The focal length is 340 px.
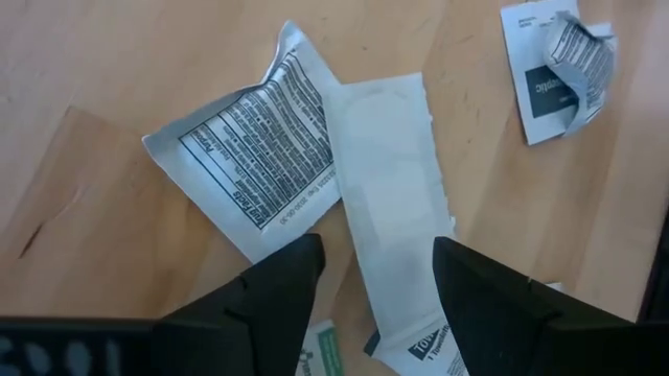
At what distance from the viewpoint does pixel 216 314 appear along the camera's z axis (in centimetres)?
5.9

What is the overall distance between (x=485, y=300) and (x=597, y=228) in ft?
0.378

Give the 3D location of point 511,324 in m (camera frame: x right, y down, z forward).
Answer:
(0.035, 0.027, 0.067)

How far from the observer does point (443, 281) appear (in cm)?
9.7

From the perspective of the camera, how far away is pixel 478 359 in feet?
0.262

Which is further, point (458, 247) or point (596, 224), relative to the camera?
point (596, 224)

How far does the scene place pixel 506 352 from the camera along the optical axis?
69mm

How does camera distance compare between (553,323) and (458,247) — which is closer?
(553,323)

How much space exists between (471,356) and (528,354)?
2.3 cm

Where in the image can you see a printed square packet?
[256, 157]

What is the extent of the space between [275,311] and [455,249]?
0.052 m

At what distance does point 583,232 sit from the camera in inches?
5.94

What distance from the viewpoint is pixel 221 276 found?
10.9 cm

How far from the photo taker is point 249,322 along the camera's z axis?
0.062 meters

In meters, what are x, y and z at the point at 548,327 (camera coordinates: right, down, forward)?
(0.036, 0.023, 0.057)

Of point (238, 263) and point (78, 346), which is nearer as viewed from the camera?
point (78, 346)

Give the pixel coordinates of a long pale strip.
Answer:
(389, 198)

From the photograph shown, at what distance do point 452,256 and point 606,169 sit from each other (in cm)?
11.0

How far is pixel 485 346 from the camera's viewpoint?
0.076m
